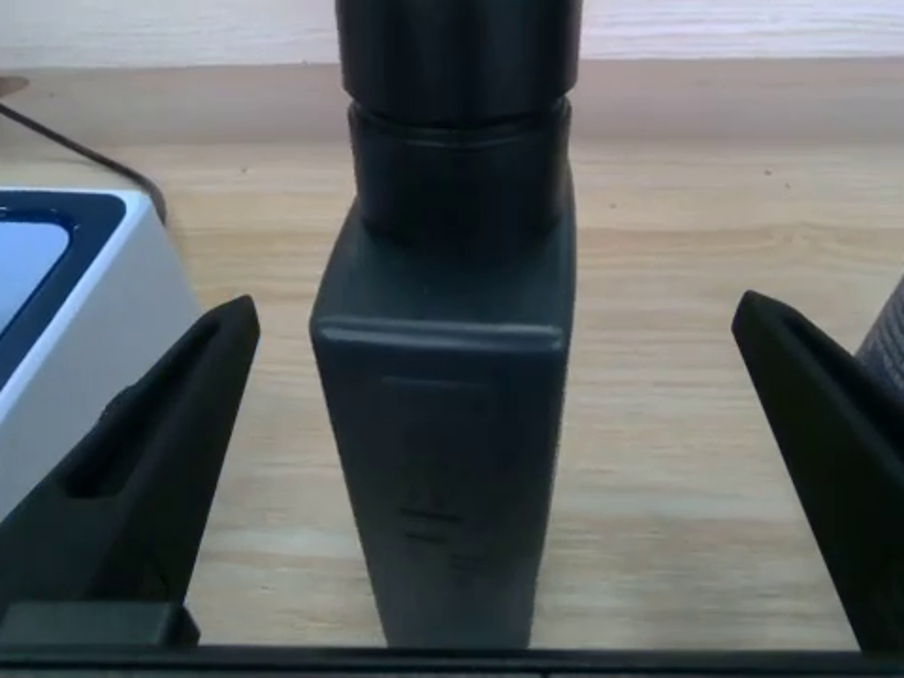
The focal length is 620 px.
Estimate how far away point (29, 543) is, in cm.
6.8
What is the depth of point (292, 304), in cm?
25.4
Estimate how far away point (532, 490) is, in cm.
9.1
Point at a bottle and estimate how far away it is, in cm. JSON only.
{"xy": [456, 377], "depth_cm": 7.6}
